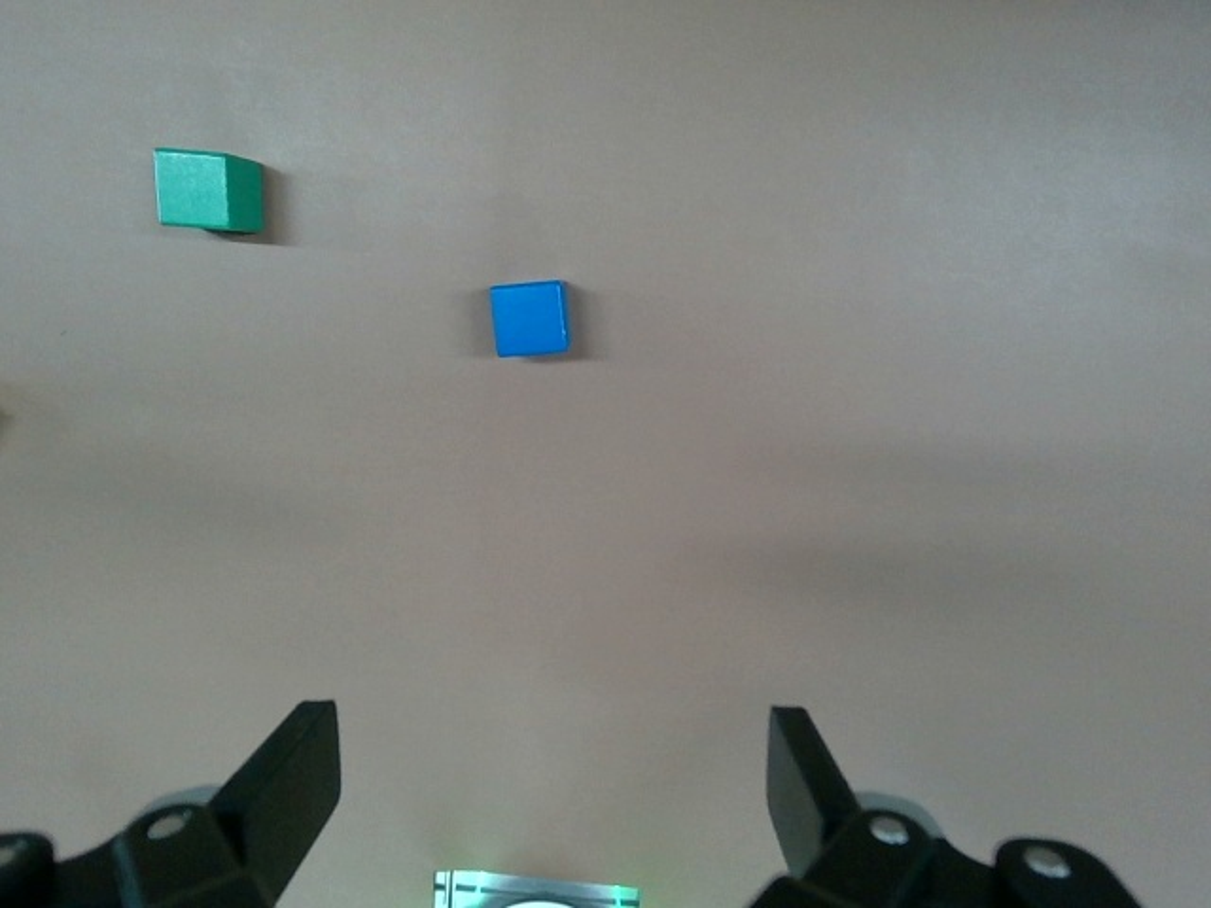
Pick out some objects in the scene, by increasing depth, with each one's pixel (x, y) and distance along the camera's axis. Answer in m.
1. green cube: [218, 192]; 0.486 m
2. blue cube: [530, 318]; 0.505 m

